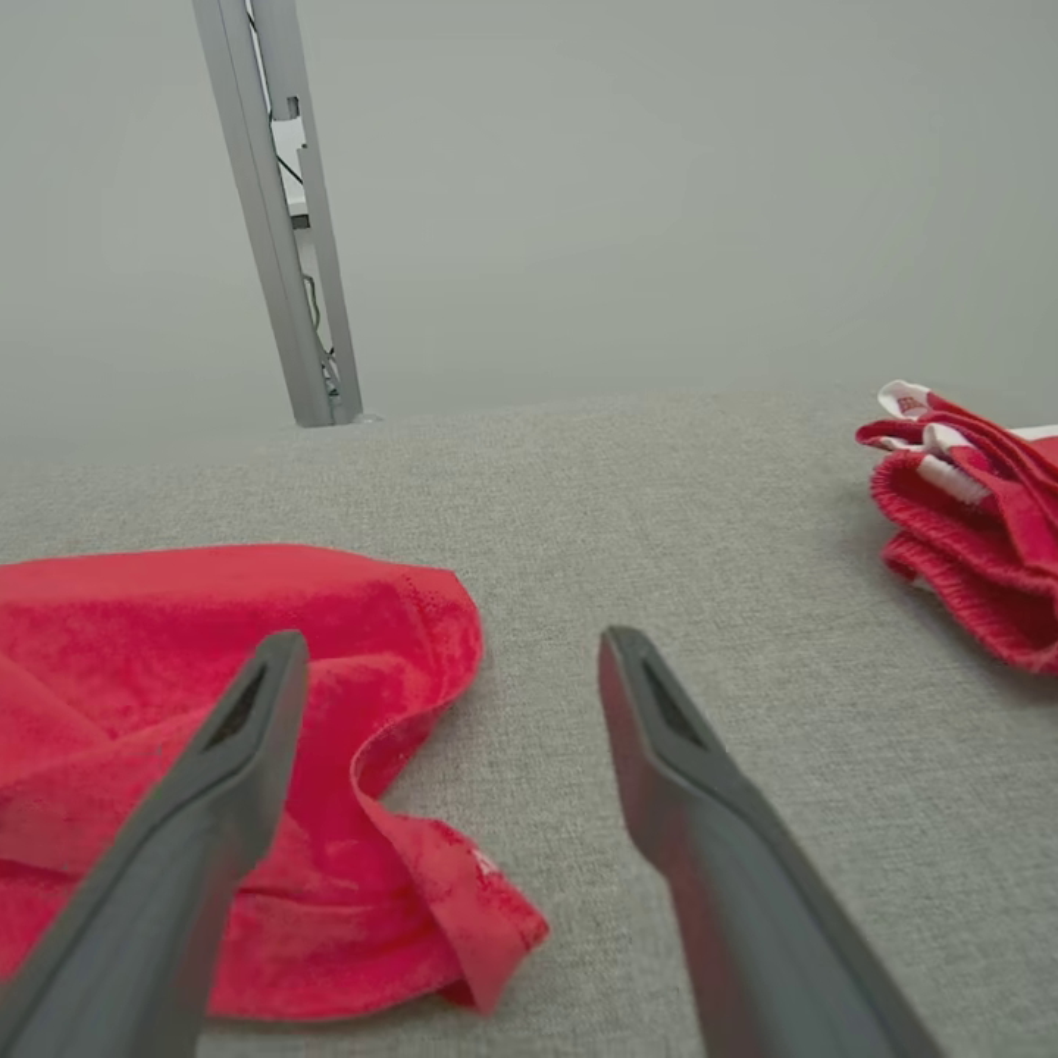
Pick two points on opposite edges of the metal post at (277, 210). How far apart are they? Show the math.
Actual size: about 6.9 cm
Opposite edges: (245, 217), (327, 200)
Size in the image = sqrt((327 - 245)^2 + (217 - 200)^2) = 84 px
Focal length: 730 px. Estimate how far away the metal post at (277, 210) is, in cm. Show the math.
Depth = focal length * actual size / size in the image = 730 * 6.9 / 84 = 60.0 cm
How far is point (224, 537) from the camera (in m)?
0.30
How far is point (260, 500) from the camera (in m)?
0.33
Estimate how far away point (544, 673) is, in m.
0.22
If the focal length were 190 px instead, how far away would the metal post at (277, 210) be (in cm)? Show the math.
Depth = focal length * actual size / size in the image = 190 * 6.9 / 84 = 15.6 cm
